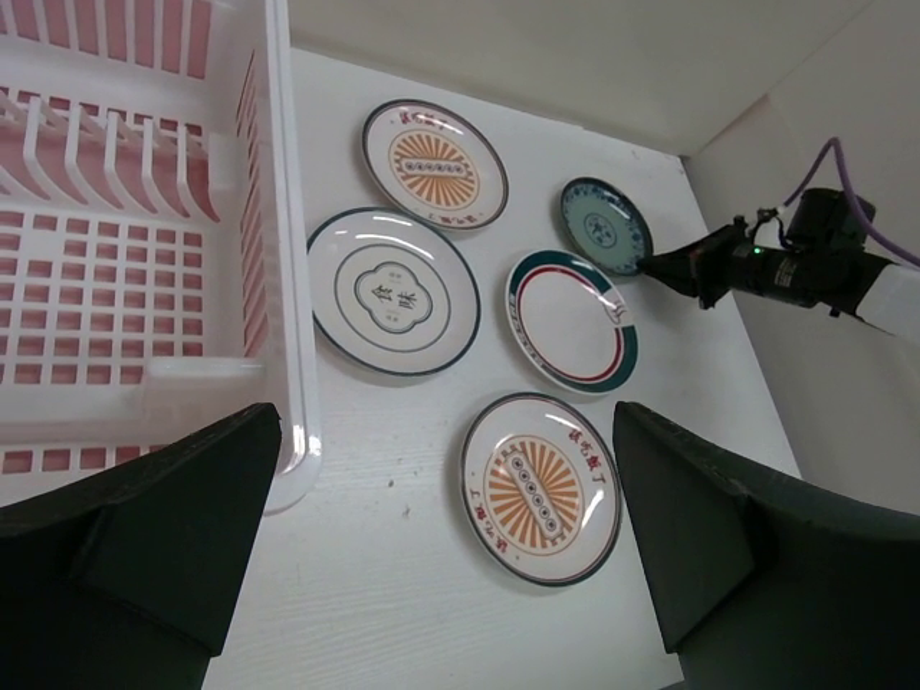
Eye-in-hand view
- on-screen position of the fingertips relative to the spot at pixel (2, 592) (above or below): above
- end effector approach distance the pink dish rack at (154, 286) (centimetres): 22.9
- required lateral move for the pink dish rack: left
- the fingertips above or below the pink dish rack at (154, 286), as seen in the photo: below
